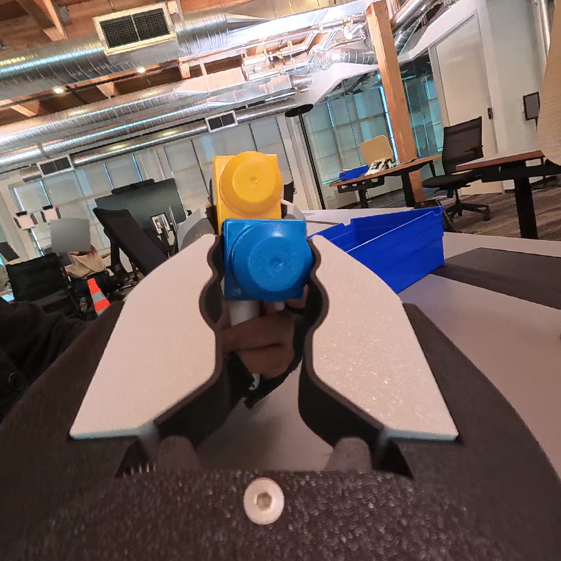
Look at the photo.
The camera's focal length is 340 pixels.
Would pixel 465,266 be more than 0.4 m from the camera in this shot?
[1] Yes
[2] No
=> [1]
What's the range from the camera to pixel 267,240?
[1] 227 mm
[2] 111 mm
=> [2]
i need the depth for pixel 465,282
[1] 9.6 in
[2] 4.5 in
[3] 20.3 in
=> [3]
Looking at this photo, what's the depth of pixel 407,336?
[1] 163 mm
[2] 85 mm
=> [2]
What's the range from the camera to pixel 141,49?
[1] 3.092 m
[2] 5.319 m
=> [1]
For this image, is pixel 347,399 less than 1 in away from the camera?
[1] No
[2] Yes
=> [1]
